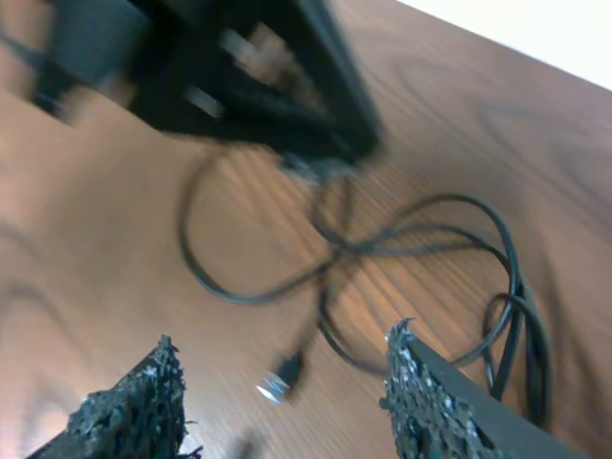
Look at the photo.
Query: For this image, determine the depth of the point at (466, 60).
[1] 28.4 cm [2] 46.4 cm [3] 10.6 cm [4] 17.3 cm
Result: [2]
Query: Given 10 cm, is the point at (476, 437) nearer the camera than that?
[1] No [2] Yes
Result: [2]
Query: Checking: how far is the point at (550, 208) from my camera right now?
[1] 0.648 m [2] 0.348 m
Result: [2]
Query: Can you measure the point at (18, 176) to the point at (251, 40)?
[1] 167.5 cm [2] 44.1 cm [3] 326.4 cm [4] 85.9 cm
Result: [2]
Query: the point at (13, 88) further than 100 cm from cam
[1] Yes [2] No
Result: [2]
